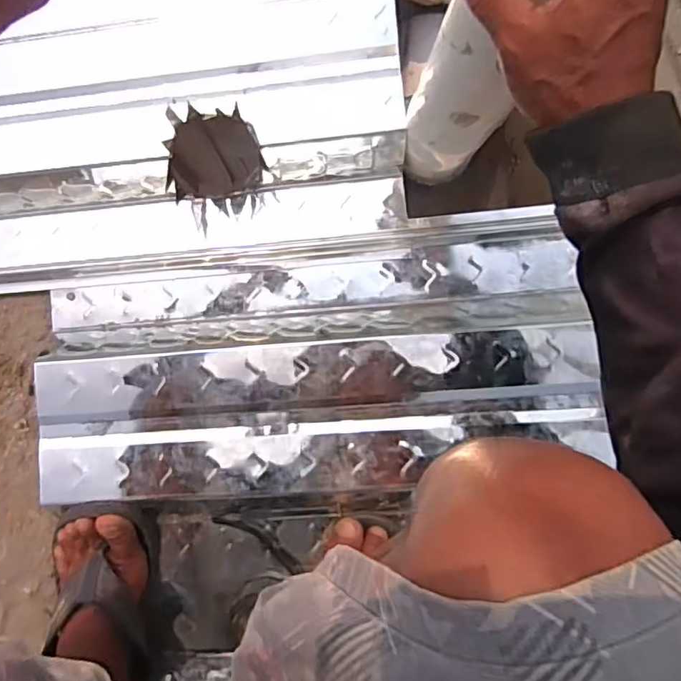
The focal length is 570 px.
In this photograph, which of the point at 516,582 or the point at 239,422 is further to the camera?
the point at 239,422

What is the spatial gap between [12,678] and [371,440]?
0.339 m

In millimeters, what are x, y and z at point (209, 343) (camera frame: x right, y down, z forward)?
(-130, 1, 543)

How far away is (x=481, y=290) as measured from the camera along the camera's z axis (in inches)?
23.31

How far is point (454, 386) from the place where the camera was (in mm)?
543

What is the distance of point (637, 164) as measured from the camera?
0.956 ft

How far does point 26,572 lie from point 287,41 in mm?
610

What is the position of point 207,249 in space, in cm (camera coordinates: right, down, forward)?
(-14.8, -10.1, 60.2)

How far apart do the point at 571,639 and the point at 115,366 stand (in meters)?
0.454

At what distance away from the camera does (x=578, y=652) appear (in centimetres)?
17.8

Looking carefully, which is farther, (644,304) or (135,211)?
(135,211)

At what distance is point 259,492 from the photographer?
1.774ft

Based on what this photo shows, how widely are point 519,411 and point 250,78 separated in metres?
0.399

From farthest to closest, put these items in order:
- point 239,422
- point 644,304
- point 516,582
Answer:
1. point 239,422
2. point 644,304
3. point 516,582

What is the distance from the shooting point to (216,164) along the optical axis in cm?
54.8

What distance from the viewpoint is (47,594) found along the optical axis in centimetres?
58.1

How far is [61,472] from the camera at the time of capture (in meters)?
0.534

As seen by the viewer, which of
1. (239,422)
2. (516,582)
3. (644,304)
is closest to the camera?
(516,582)

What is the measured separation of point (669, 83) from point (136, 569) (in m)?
0.688

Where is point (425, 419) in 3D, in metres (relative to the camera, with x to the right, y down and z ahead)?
(0.070, 0.068, 0.548)

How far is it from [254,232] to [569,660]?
49.9 centimetres

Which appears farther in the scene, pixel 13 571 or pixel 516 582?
pixel 13 571

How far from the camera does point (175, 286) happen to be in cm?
57.8
